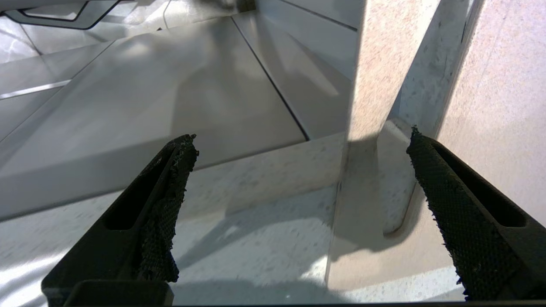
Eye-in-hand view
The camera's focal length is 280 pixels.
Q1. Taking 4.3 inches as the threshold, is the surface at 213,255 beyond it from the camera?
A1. yes

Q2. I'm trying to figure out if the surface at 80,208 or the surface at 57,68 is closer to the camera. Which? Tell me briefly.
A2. Should be the surface at 80,208.

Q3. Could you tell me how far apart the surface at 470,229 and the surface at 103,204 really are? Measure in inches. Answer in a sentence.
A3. My estimate is 6.7 inches.

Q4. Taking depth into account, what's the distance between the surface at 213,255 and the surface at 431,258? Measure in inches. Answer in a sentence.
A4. I get 6.4 inches.

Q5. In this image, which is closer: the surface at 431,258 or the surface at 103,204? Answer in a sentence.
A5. The nearer one is the surface at 103,204.

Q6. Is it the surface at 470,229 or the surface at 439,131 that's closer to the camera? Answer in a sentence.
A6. It looks like the surface at 470,229 is nearer.

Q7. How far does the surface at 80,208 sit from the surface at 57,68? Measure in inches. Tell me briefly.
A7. About 22.4 inches apart.

